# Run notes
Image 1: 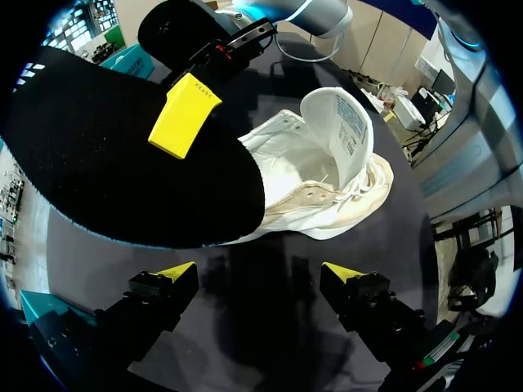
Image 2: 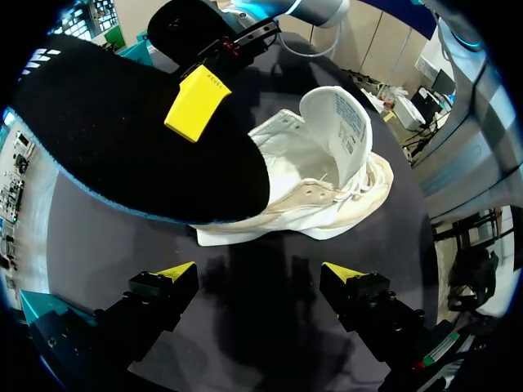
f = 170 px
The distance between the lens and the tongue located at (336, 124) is 11.6 cm.
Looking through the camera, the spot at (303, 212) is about 14.3 cm away.
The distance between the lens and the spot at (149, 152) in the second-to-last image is 6.0 cm.
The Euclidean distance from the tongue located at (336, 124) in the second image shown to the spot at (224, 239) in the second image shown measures 17.0 cm.
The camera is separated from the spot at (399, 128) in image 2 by 137.6 cm.
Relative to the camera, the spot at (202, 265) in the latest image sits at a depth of 20.0 cm.
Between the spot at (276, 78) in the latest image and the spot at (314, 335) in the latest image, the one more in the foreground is the spot at (314, 335) in the latest image.
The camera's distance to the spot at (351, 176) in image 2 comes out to 10.4 cm.
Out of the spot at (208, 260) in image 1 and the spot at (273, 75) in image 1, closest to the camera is the spot at (208, 260) in image 1.
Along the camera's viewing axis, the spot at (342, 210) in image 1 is 17.7 cm out.
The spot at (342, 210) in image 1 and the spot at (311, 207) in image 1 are 6.3 cm apart.
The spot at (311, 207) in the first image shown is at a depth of 13.8 cm.
